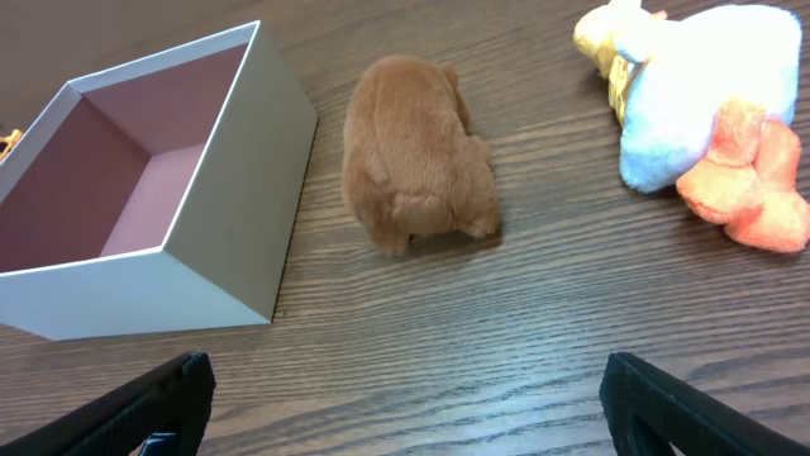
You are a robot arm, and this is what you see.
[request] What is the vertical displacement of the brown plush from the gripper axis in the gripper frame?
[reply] Should be 0.9 cm up.
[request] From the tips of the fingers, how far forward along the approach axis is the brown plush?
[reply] Something like 12.5 cm.
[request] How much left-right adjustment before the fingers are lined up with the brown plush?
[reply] 0.8 cm to the right.
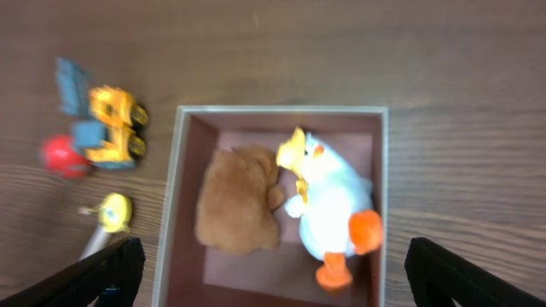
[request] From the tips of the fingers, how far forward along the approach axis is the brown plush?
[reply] Something like 15.4 cm.
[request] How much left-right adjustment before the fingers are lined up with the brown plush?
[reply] 2.9 cm to the left.
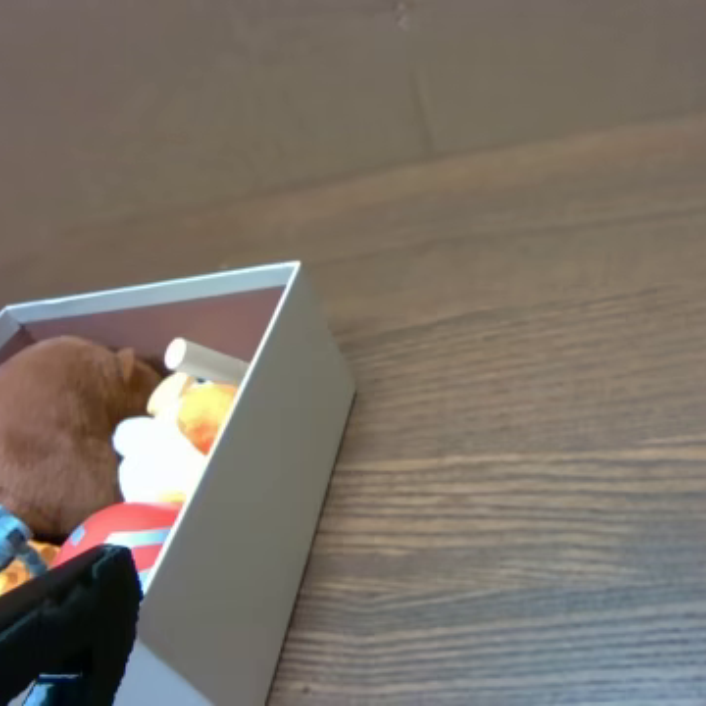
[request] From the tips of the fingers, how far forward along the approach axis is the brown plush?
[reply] Something like 17.8 cm.
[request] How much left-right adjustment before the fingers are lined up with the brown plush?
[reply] 19.1 cm to the left.
